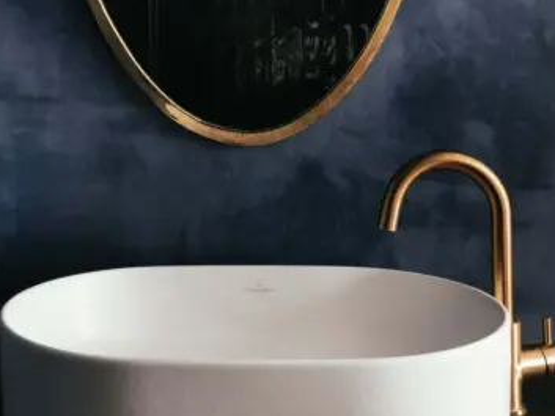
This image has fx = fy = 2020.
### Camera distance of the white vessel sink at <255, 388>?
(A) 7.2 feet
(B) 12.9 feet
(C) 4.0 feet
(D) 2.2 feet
A

